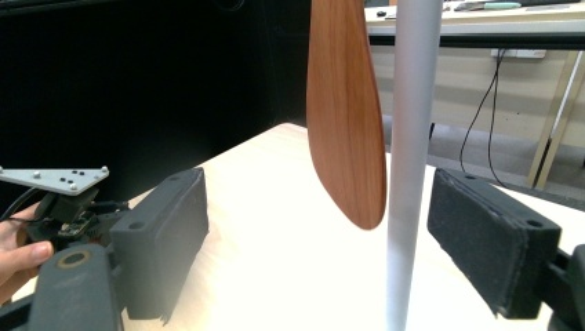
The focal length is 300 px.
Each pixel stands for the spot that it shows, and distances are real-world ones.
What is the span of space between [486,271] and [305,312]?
29.1 cm

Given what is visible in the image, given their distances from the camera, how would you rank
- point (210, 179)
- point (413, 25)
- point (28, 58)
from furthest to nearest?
point (28, 58) > point (210, 179) > point (413, 25)

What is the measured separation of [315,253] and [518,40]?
0.861 m

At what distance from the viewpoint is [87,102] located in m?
1.129

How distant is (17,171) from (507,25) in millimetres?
1400

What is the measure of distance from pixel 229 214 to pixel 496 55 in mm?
1263

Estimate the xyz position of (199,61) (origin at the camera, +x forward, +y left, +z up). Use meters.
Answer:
(1.411, 0.437, 0.490)

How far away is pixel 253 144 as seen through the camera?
0.710m

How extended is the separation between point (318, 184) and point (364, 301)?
0.238 meters

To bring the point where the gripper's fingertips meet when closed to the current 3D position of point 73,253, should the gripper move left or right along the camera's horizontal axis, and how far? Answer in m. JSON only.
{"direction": "left", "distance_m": 0.054}

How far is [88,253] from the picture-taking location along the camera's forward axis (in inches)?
2.44

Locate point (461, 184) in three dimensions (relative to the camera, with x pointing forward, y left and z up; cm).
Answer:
(8.5, -4.8, -0.5)

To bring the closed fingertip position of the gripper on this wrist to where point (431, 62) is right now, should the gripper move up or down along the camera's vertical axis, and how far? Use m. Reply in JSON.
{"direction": "up", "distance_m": 0.052}

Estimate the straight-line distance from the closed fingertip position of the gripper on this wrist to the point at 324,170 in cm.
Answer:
6.6

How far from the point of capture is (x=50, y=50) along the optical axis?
1.014 metres

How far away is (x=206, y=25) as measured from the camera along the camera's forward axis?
4.558 ft

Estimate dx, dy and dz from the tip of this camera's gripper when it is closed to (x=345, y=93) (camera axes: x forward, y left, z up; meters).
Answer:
(0.010, -0.013, 0.036)

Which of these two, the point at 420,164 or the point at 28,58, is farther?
the point at 28,58

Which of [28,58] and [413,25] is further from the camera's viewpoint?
[28,58]

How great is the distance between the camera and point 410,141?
15.5 centimetres

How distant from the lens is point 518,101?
121.0 cm

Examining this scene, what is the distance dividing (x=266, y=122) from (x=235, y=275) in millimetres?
1467

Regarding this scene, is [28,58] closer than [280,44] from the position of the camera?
Yes

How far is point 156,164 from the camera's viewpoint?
138.9 centimetres

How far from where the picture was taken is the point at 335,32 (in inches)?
4.59

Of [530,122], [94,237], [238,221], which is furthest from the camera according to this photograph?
[530,122]

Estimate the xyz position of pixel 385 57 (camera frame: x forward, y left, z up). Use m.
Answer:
(1.529, -0.479, 0.552)
